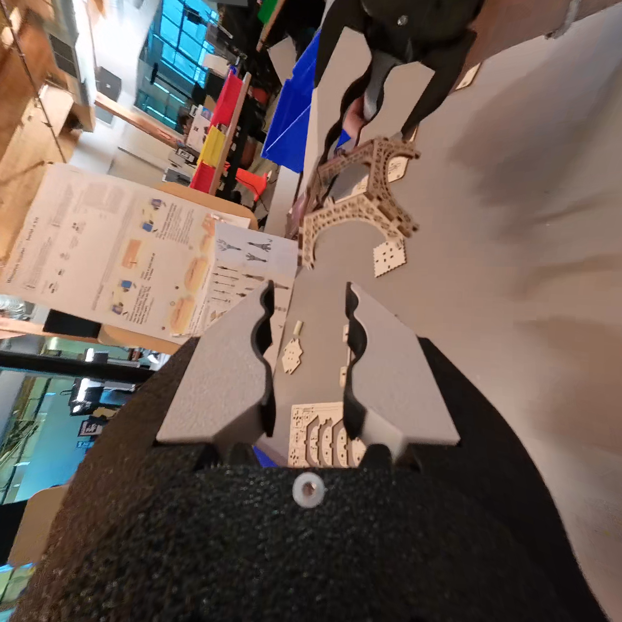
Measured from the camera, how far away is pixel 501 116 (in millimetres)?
268

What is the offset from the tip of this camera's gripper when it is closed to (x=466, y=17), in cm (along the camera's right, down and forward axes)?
(9.3, -16.2, 0.4)

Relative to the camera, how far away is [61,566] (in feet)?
0.144

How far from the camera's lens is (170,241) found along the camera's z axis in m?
0.534

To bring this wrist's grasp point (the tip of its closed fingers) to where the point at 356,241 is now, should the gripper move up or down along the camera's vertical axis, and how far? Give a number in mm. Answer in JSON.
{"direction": "up", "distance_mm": 93}

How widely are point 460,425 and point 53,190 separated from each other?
78.9cm

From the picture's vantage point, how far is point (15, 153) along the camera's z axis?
4267 mm

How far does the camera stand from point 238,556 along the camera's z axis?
0.138 ft

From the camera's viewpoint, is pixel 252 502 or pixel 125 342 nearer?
pixel 252 502

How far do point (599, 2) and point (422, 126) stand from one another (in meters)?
0.182

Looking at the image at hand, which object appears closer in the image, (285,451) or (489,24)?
(489,24)

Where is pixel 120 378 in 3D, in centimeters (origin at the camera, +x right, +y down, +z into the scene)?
(-54.4, 19.2, 74.5)

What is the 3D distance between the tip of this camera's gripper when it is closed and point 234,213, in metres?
0.472

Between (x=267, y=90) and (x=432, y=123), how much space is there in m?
5.466

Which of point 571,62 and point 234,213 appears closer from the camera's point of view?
point 571,62

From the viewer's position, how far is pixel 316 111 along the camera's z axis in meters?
0.169

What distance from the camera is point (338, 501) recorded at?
4.9 centimetres

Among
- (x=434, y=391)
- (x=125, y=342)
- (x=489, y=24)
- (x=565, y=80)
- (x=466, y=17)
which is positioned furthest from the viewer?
(x=125, y=342)

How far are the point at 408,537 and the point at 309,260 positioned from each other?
13.4 centimetres

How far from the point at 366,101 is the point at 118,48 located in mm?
7681

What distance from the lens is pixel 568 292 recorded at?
0.189m

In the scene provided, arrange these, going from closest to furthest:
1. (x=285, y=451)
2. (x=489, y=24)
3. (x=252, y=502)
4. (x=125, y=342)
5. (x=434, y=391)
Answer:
(x=252, y=502), (x=434, y=391), (x=489, y=24), (x=285, y=451), (x=125, y=342)

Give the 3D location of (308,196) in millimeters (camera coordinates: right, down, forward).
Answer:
(-1, -72, 163)

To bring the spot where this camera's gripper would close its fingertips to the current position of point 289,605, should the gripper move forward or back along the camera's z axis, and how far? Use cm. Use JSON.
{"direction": "back", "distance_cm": 11.5}

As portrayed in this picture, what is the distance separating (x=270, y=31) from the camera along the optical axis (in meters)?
2.609

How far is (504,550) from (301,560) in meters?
0.033

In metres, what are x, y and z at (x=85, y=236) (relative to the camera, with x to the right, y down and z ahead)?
(-0.454, -0.150, 0.525)
